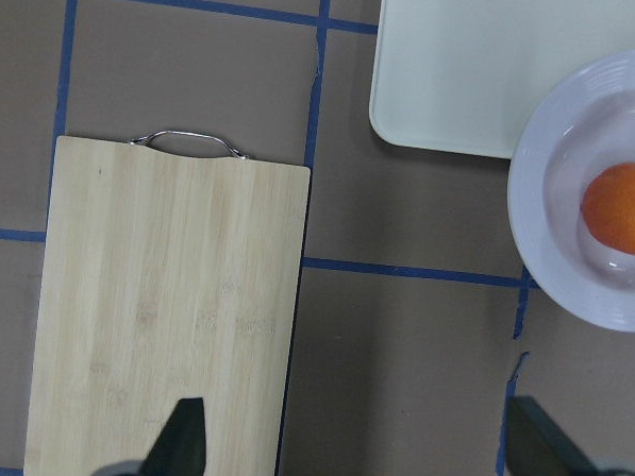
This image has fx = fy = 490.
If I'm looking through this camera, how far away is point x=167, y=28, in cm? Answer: 47.7 centimetres.
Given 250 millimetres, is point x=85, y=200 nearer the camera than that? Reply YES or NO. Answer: NO.
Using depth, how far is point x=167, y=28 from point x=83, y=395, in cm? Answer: 36.8 centimetres.
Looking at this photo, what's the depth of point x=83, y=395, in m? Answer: 0.481 metres.
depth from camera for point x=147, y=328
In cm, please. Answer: 48.1 centimetres.
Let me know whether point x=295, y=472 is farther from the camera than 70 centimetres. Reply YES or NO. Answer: NO.
